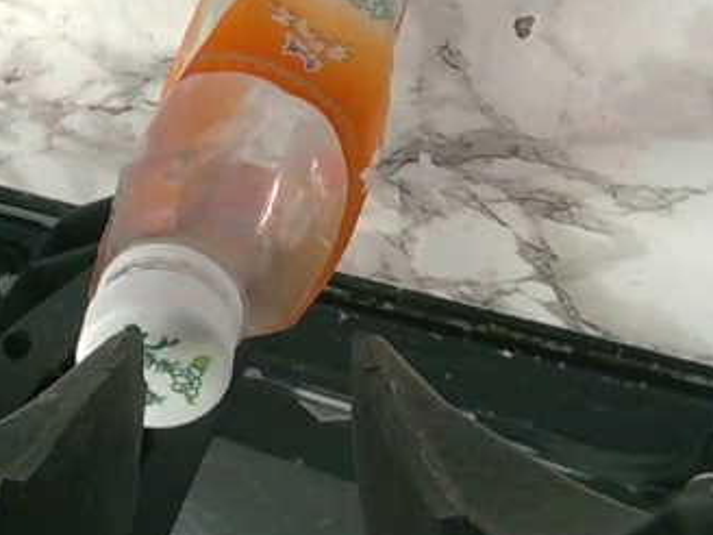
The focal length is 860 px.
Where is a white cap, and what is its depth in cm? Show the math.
Pixel: (164, 290)
Edges: (107, 269), (227, 389)
Apparent size = √((227 - 107)² + (389 - 269)²) = 170 px
Actual size ≈ 3.4 cm
Depth = focal length × actual size / apparent size = 860 × 3.4 / 170 = 17.2 cm
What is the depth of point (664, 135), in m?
0.34
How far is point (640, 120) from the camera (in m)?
0.34
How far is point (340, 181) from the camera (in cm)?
19.7
